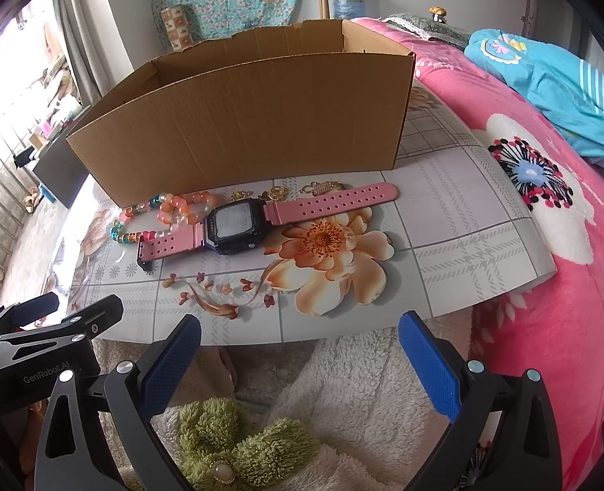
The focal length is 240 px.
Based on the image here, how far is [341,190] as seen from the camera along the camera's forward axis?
204 millimetres

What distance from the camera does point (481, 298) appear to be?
13.6 cm

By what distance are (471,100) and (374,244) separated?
0.30 metres

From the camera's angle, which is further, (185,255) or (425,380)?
(185,255)

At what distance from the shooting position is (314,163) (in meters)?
0.20

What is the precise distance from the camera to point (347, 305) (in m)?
0.15

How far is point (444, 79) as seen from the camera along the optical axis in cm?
28.9

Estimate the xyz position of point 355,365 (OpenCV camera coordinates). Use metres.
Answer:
(0.046, 0.102, 0.185)

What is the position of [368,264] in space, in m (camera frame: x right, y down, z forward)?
(0.046, 0.013, 0.167)

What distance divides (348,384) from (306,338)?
7.7cm

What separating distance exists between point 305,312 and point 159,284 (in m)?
0.12

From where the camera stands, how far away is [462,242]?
0.522 feet

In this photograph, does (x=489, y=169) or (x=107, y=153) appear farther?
(x=489, y=169)

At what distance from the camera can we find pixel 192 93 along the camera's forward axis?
12.9 cm

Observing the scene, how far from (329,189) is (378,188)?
4.3 cm

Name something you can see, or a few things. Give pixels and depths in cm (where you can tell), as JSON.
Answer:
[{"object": "watch", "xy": [236, 226], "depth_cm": 17.5}, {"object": "bedspread", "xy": [557, 303]}]

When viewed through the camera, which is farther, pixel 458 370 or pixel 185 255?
pixel 185 255

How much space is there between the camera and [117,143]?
0.492 ft
